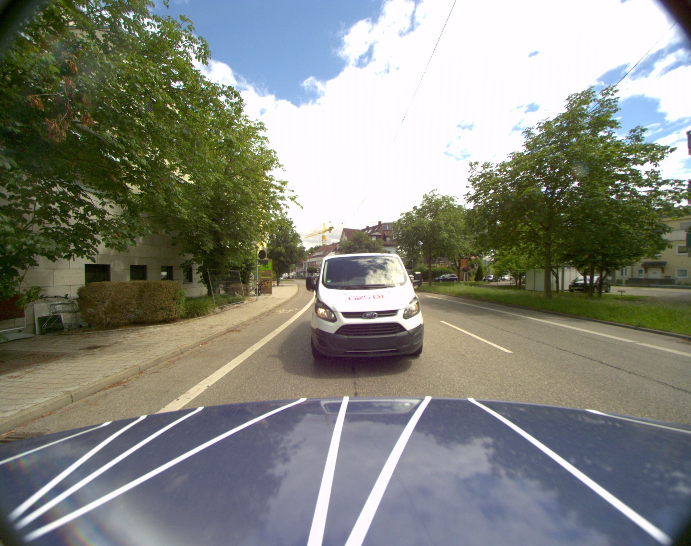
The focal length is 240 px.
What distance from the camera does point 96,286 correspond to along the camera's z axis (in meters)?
8.32

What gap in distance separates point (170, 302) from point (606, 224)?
14.8 metres

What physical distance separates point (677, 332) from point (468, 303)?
7.33 m

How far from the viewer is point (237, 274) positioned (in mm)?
16679

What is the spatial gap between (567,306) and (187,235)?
16.1 metres

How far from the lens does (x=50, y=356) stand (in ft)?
17.8

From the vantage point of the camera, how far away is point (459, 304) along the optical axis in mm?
13019

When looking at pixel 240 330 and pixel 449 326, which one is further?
pixel 240 330

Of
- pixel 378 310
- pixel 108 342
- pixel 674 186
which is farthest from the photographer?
pixel 674 186

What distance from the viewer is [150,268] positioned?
10368 mm

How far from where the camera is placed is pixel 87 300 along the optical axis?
6622mm

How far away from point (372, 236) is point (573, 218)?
139 feet

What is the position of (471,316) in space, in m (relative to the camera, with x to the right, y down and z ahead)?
(4.68, 1.53, 9.11)

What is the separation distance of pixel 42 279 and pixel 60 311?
3.43 ft

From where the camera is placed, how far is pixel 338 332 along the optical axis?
3.53 metres

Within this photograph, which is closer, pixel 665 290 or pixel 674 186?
pixel 674 186

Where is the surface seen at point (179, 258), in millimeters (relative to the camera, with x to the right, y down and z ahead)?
(-6966, -710, 10089)

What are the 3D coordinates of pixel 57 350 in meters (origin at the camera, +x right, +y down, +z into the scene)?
(-6.90, 1.78, 5.79)

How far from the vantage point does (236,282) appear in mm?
16494

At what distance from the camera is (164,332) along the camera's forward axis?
7630mm

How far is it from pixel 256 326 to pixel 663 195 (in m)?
15.1

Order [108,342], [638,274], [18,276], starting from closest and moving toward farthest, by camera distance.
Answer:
[18,276], [108,342], [638,274]
